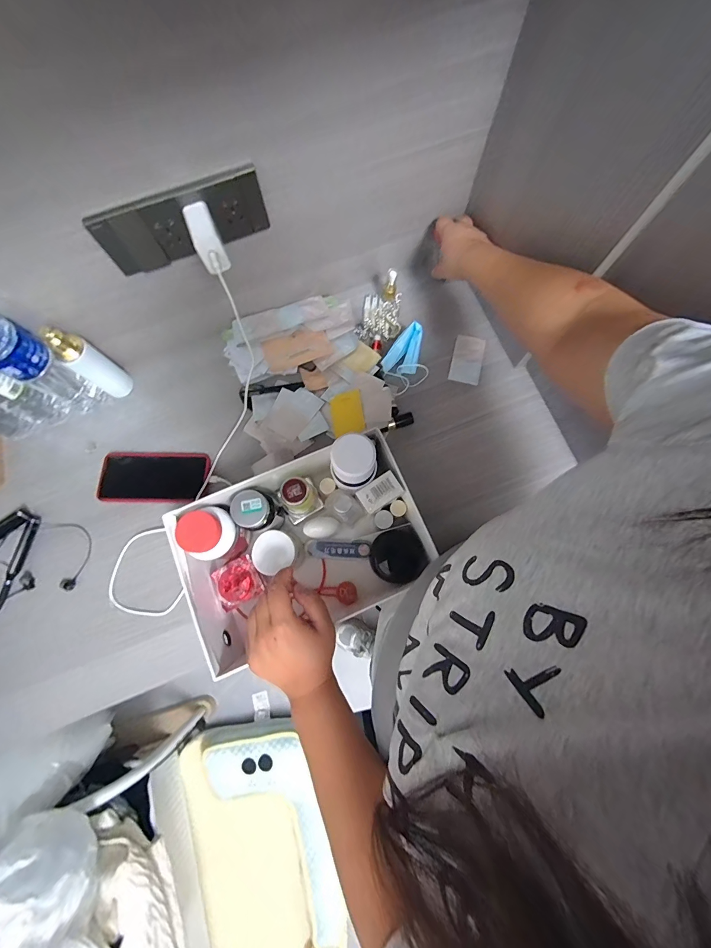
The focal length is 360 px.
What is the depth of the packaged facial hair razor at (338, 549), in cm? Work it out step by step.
Edge pixels: (306, 549), (370, 549)
Physical span across the line of sight ≈ 9.5 cm
Span in the image = 370 - 306 = 64 px
Distance from the camera = focal length × physical span / span in the image = 360 × 9.5 / 64 = 53.4 cm
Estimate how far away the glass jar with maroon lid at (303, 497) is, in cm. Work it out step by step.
Edge pixels: (289, 478), (310, 517)
Physical span across the line of sight ≈ 6.4 cm
Span in the image = √((310 - 289)² + (517 - 478)²) = 44 px
Distance from the camera = focal length × physical span / span in the image = 360 × 6.4 / 44 = 52.4 cm
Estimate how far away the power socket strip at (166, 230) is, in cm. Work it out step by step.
Edge pixels: (100, 247), (262, 192)
Physical span across the line of sight ≈ 20.4 cm
Span in the image = √((262 - 100)² + (247 - 192)²) = 171 px
Distance from the camera = focal length × physical span / span in the image = 360 × 20.4 / 171 = 42.9 cm
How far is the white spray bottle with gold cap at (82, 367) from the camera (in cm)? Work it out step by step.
Edge pixels: (44, 329), (130, 394)
Physical span across the line of sight ≈ 16.1 cm
Span in the image = √((130 - 44)² + (394 - 329)²) = 108 px
Distance from the camera = focal length × physical span / span in the image = 360 × 16.1 / 108 = 53.7 cm
